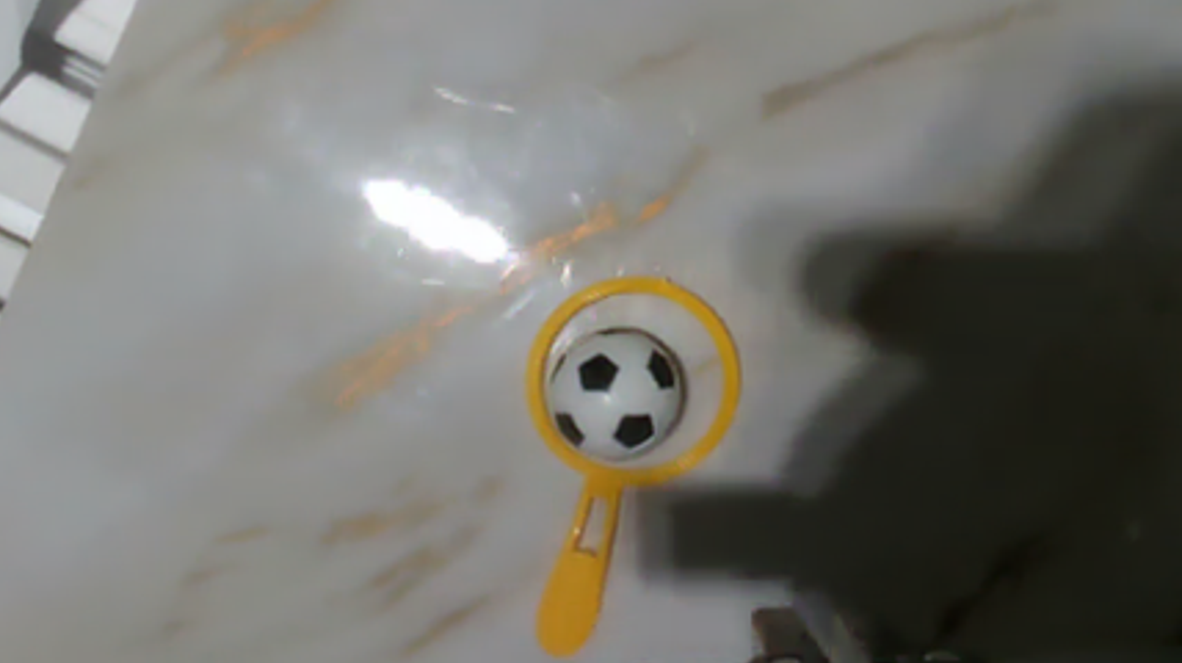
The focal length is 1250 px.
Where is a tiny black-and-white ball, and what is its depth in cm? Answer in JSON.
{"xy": [617, 393], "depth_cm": 31.9}
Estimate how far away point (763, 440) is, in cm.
35.4
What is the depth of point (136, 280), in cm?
35.1
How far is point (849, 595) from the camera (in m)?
0.358
